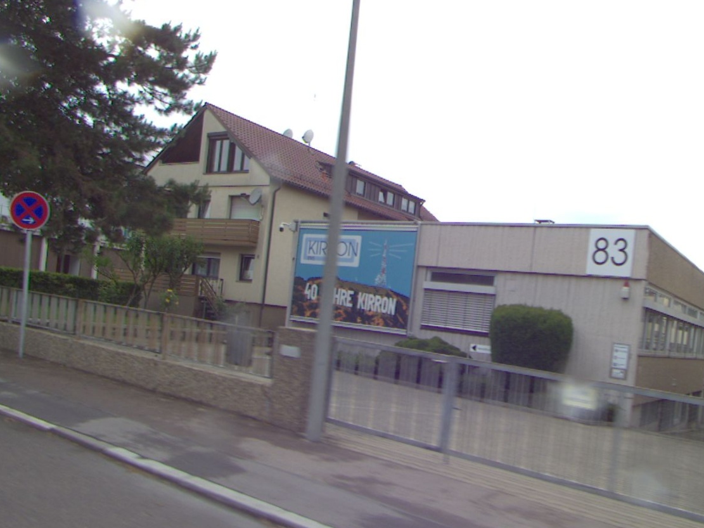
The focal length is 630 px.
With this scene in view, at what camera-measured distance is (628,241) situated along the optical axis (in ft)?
51.2

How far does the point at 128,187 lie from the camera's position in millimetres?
15847

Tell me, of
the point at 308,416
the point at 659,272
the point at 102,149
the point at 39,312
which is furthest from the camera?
the point at 659,272

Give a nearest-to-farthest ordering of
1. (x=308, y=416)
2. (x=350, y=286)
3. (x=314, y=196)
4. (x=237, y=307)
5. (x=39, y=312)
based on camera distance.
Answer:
(x=308, y=416)
(x=39, y=312)
(x=350, y=286)
(x=237, y=307)
(x=314, y=196)

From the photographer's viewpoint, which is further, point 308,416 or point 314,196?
point 314,196

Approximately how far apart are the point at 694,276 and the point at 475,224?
8.78m

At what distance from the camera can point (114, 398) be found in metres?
8.16

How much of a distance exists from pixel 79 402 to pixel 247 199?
21.6 m

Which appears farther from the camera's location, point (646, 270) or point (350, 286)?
point (350, 286)

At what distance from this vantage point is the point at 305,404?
720cm

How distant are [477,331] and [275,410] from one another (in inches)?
460

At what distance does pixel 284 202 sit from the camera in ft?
98.6

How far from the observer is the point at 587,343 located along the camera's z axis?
52.6 ft

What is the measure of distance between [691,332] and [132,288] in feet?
80.2

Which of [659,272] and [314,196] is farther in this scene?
[314,196]

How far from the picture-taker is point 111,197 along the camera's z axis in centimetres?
1475

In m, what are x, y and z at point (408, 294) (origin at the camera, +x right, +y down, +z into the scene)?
(1.81, 0.92, 19.68)

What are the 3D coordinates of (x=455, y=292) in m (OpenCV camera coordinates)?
(3.15, 0.82, 18.78)

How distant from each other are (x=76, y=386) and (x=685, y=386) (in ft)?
65.1

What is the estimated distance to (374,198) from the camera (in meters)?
36.4

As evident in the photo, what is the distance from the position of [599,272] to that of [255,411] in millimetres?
11548

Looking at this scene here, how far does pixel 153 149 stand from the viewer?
15341mm

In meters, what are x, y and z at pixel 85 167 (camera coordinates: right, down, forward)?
(-6.07, -2.09, 15.69)
